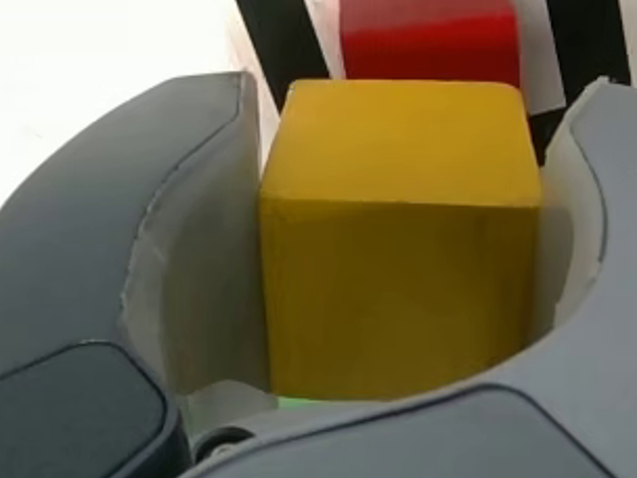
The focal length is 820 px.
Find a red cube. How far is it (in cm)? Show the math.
Location: (441, 24)
Endpoints: (340, 25), (516, 25)
Apparent size = 516 - 340 = 176 px
Physical size ≈ 3.9 cm
Depth = focal length · physical size / apparent size = 820 · 3.9 / 176 = 18.2 cm
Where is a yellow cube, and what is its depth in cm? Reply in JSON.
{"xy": [399, 198], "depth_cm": 11.2}
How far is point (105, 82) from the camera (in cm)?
24.2
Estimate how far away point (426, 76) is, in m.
0.187
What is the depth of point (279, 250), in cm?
11.7
